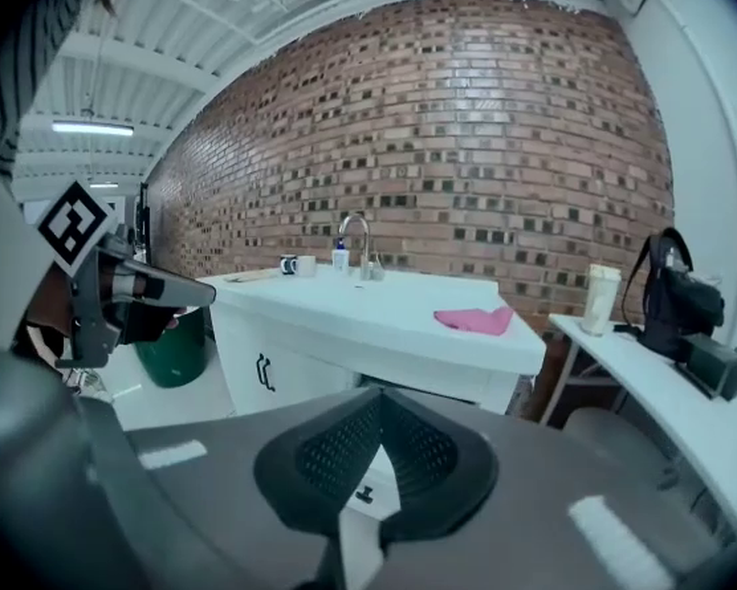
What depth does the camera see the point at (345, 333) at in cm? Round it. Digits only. 38
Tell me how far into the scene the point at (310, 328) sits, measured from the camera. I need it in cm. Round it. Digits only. 42
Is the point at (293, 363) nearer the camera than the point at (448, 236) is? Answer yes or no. Yes.
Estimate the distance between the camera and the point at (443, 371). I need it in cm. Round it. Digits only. 34
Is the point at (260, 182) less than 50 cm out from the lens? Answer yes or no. No.
